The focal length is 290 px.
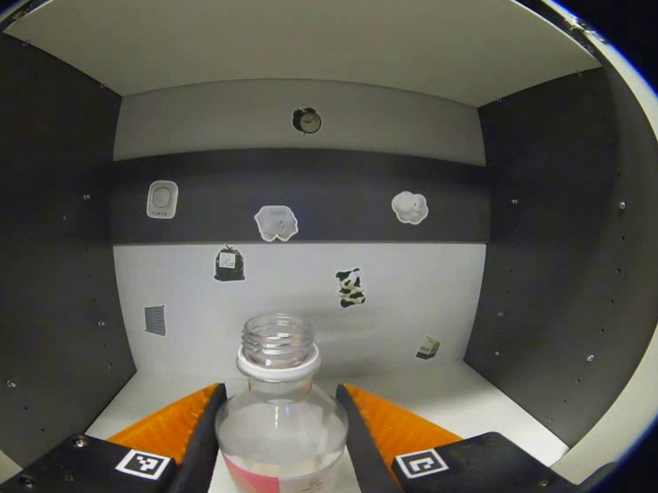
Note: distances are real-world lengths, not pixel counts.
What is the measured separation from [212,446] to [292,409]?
1.79 inches

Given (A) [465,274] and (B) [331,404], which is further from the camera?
(A) [465,274]

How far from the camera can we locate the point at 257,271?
1.013 ft

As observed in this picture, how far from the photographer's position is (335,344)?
0.34 metres

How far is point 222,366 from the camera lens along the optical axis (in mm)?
315

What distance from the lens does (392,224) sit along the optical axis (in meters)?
0.33

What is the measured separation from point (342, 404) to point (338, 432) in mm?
32

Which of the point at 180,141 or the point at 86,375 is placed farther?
the point at 180,141

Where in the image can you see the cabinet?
[7, 233]

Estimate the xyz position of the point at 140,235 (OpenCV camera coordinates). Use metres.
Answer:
(-0.216, -0.018, 0.279)

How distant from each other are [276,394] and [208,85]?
366 millimetres

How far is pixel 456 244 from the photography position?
1.139 ft

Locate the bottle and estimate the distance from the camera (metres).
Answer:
(282, 438), 0.080 metres

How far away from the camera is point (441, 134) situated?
33.1 cm

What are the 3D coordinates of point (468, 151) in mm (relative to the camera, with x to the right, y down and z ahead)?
(194, -148, 339)

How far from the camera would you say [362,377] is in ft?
1.14

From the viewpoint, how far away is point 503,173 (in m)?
0.31

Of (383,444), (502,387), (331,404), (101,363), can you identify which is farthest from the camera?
(502,387)

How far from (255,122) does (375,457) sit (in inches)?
13.51
